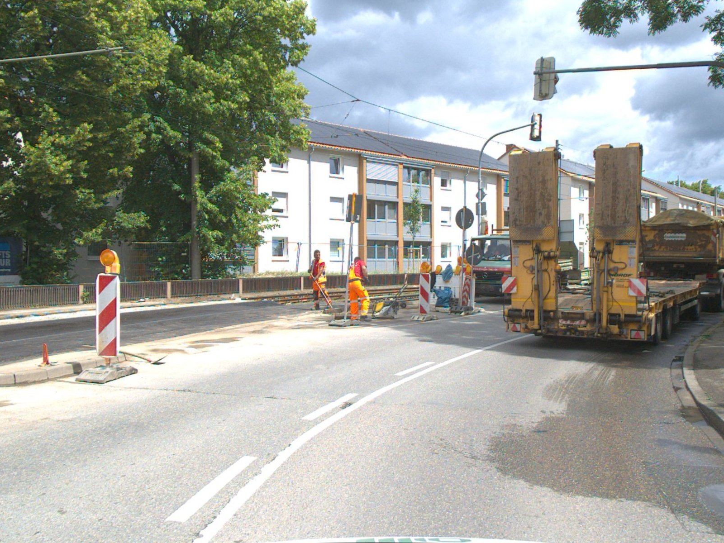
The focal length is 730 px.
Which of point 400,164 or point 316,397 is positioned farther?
point 400,164

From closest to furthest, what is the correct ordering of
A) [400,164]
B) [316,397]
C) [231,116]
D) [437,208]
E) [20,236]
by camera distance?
[316,397] → [20,236] → [231,116] → [400,164] → [437,208]

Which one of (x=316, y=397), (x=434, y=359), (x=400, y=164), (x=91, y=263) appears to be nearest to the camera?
(x=316, y=397)

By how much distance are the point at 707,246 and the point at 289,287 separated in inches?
670

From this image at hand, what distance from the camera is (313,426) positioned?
712 cm

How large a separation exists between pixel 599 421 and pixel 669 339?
847cm

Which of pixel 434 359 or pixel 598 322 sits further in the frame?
pixel 598 322

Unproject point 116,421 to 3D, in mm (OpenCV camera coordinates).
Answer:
(-2355, 1368, 7055)

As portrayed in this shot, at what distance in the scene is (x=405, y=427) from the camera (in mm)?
7037

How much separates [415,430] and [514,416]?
49.3 inches

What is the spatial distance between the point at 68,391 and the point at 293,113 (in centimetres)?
2637

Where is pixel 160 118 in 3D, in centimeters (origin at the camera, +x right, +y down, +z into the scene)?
(-805, -584, 2935)

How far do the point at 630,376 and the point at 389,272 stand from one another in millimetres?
31455

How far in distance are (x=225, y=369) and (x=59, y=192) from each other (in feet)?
52.4

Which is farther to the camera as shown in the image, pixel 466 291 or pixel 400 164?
pixel 400 164

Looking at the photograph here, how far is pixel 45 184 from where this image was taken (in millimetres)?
22869

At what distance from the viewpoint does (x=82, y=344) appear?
12983mm

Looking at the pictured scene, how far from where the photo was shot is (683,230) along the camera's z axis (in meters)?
21.9

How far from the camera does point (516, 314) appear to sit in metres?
13.2

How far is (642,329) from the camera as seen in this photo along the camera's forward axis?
12.3m

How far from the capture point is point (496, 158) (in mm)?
72672

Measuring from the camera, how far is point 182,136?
28.6 metres

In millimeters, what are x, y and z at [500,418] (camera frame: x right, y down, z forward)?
(1410, 1434, 7442)
